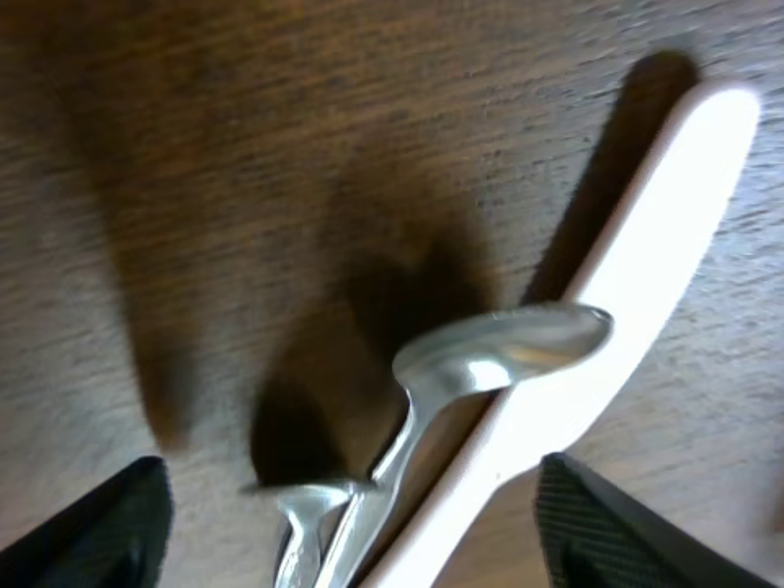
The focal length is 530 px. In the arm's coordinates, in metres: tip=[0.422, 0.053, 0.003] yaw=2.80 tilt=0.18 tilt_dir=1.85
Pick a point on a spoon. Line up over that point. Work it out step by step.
Spoon: at (477, 356)
Spot straight below the gripper: (345, 433)
Offset right in the picture ≈ 0.020 m
Offset up in the picture ≈ 0.026 m
Picture right, in the arm's axes = (cos(yaw), sin(yaw)) = (cos(2.80), sin(2.80)) = (-0.942, 0.335)
Picture up, in the arm's axes = (-sin(yaw), cos(yaw)) = (-0.335, -0.942)
Move = offset right * picture right + offset up * picture up = 0.020 * (-0.942, 0.335) + 0.026 * (-0.335, -0.942) = (-0.028, -0.018) m
New position = tip + move = (0.422, 0.053) + (-0.028, -0.018) = (0.394, 0.035) m
Distance to move = sqrt((-0.028)^2 + (-0.018)^2) = 0.033 m
Lined up to begin with (within 0.02 m)? 0.033 >= 0.02, so no
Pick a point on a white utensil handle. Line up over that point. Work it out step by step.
White utensil handle: at (652, 244)
Spot straight below the gripper: (345, 433)
Offset right in the picture ≈ 0.050 m
Offset up in the picture ≈ 0.041 m
Picture right, in the arm's axes = (cos(yaw), sin(yaw)) = (cos(2.80), sin(2.80)) = (-0.942, 0.335)
Picture up, in the arm's axes = (-sin(yaw), cos(yaw)) = (-0.335, -0.942)
Move = offset right * picture right + offset up * picture up = 0.050 * (-0.942, 0.335) + 0.041 * (-0.335, -0.942) = (-0.061, -0.022) m
New position = tip + move = (0.422, 0.053) + (-0.061, -0.022) = (0.361, 0.031) m
Distance to move = sqrt((-0.061)^2 + (-0.022)^2) = 0.065 m
Lined up to begin with (within 0.02 m)? 0.065 >= 0.02, so no
